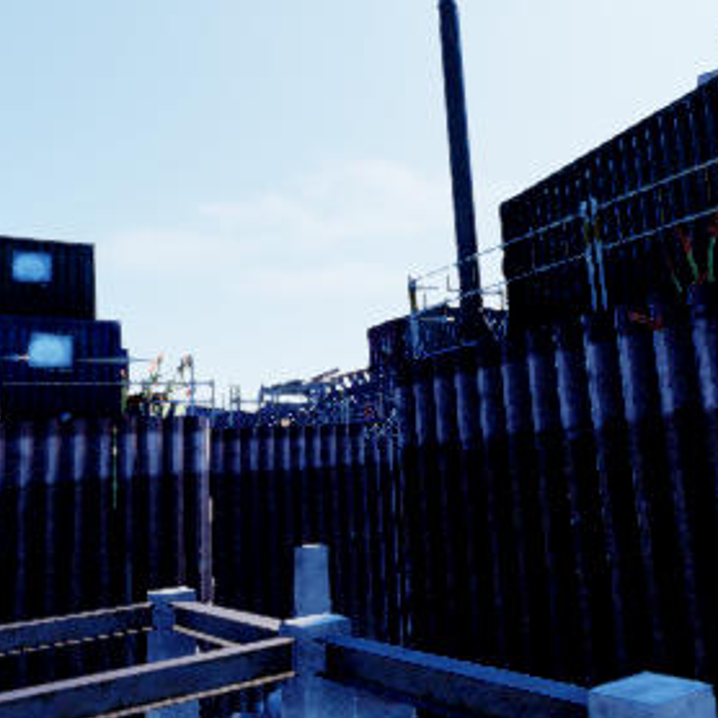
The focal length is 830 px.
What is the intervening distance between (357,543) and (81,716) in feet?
56.8

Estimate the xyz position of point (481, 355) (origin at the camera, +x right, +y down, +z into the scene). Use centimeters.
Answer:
(168, -9, 1073)

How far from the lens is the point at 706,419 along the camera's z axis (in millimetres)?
7715

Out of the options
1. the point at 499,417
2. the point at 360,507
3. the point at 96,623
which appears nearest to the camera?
the point at 499,417

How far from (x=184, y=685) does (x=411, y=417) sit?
15.8ft

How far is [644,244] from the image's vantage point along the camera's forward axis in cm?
1012

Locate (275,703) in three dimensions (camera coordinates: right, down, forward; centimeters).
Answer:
(-154, 702, 1796)

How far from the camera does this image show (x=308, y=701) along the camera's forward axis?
9.46 meters

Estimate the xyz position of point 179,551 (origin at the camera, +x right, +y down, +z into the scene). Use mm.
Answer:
(-3667, 4049, 18821)

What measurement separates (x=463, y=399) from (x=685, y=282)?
10.9 feet

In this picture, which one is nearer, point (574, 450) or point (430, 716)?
point (574, 450)

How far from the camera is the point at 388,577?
25.9m

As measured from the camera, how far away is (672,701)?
534 cm

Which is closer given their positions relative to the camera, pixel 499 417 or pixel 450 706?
pixel 450 706

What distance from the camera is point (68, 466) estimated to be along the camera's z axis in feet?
59.2

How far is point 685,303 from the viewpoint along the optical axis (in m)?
8.04

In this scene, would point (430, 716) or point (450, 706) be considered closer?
point (450, 706)

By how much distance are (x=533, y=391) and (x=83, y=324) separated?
14.1 m

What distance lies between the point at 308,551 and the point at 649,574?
13.2 meters

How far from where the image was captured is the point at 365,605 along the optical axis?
2533 cm

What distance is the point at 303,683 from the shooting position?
950cm

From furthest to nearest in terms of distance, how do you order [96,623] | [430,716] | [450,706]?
[96,623] → [430,716] → [450,706]

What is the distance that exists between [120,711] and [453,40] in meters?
10.2
